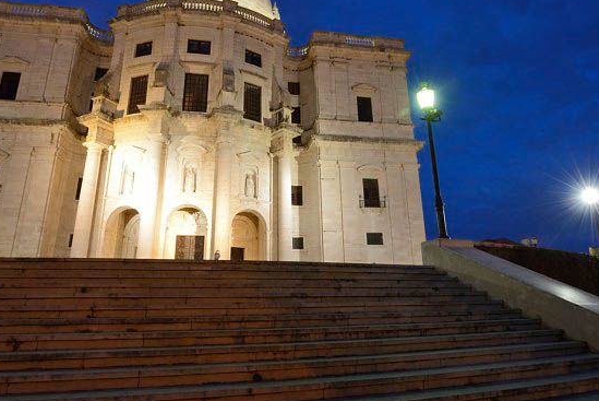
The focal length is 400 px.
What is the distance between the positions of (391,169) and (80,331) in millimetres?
22602

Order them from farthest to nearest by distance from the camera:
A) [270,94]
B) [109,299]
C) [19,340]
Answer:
1. [270,94]
2. [109,299]
3. [19,340]

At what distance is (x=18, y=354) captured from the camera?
19.6 ft

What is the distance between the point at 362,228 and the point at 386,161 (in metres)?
5.03

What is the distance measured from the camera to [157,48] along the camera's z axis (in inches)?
986

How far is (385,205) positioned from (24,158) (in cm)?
2204

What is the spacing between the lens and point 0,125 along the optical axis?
2337cm

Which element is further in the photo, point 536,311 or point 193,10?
point 193,10

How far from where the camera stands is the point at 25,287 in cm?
851

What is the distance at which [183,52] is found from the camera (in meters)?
24.9

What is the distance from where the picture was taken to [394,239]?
25.6 meters

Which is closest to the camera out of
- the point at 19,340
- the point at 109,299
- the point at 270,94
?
the point at 19,340

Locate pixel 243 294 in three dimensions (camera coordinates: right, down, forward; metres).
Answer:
(-1.23, 2.06, 9.00)

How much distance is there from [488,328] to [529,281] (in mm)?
1966

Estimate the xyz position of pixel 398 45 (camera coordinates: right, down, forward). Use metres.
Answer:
(7.67, -12.02, 30.09)

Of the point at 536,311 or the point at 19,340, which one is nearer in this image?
the point at 19,340

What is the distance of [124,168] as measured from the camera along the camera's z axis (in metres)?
22.7

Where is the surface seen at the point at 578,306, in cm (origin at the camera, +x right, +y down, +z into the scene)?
(550, 206, 800)

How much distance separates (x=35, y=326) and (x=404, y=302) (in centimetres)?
733

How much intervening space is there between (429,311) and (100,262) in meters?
7.96

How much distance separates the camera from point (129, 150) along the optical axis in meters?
23.0

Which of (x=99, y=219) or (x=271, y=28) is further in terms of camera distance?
(x=271, y=28)

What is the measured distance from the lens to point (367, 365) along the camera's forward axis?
21.1ft
